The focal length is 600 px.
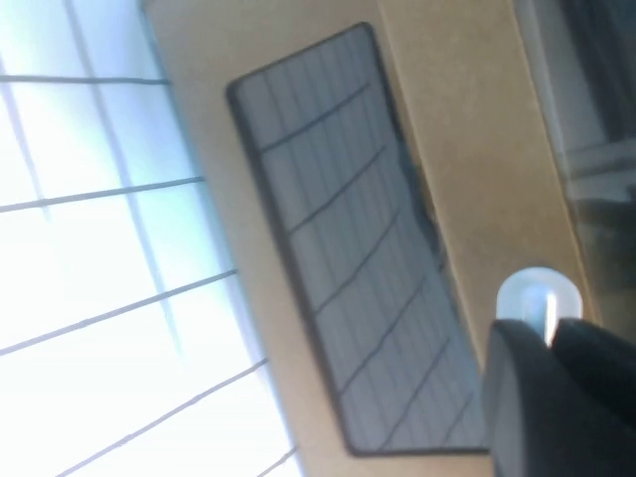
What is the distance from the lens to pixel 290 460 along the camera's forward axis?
1.038 ft

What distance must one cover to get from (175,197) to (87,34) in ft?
0.272

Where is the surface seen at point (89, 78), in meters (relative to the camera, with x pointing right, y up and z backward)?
(-0.098, 0.075, -0.271)

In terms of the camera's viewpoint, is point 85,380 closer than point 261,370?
Yes

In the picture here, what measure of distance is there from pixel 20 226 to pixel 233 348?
4.61 inches

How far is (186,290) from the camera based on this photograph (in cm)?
28.7

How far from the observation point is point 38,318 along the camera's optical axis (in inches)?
9.01

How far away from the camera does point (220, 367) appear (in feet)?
0.962

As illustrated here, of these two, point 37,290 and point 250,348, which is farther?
point 250,348

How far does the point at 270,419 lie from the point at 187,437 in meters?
0.055

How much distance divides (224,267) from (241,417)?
0.075m

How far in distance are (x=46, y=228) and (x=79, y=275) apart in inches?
0.90

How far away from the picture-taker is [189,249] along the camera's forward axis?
0.965 feet

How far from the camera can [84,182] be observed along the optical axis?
0.257 meters

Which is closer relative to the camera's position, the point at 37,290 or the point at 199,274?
the point at 37,290

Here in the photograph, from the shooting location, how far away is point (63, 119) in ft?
0.838

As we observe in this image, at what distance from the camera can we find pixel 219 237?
1.023 ft

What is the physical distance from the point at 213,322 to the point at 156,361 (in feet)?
0.125

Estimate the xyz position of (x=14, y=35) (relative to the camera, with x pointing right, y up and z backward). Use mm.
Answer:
(-120, 86, -247)

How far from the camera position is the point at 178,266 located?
0.286 metres

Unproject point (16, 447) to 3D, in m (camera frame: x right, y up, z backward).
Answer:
(-0.103, -0.071, -0.212)
